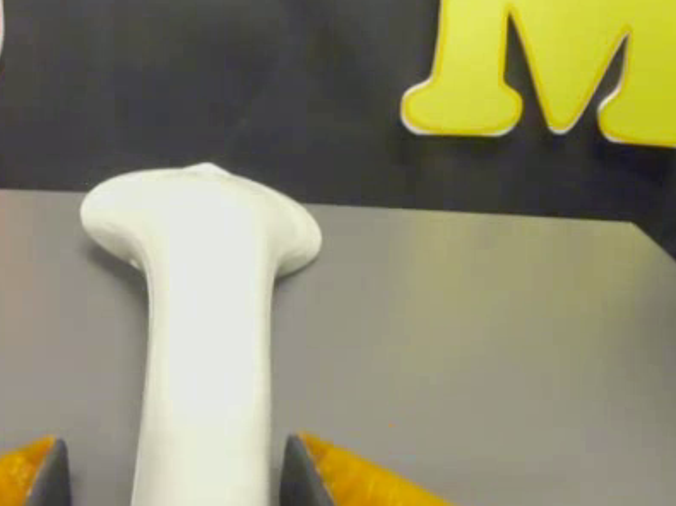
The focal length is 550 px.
<question>Compute the depth of the grey counter located at <529, 358> in camera coordinates. In cm, please. Reply in plain English.</question>
<answer>21.0cm or so.</answer>
<question>Camera distance of the spot at <351, 426>? In cm, please. Reply in plain English.</question>
<answer>16.9cm, roughly.</answer>
<question>dist the grey counter located at <529, 358> to the spot at <592, 448>? In cm, please. Reply in plain English.</question>
<answer>It's about 5.5cm.</answer>
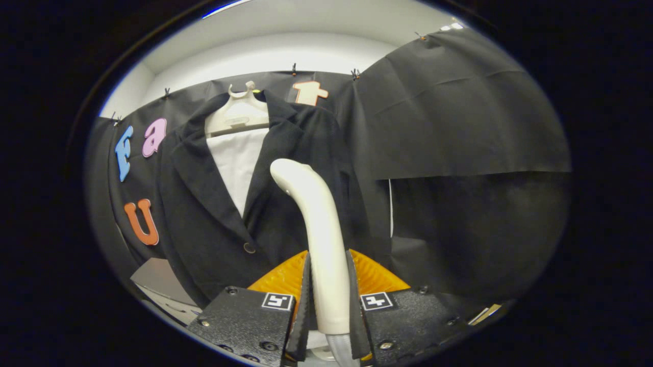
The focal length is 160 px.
<question>Compute the depth of the spot at <314, 264> in camera coordinates. In cm, please. Reply in plain English.</question>
<answer>10.8cm or so.</answer>
<question>Camera distance of the pale panel located at <237, 168>? In cm, please. Reply in plain English.</question>
<answer>23.2cm, roughly.</answer>
<question>dist the pale panel located at <237, 168> to the spot at <378, 197>? In cm, please. Reply in plain English.</question>
<answer>It's about 71.0cm.</answer>
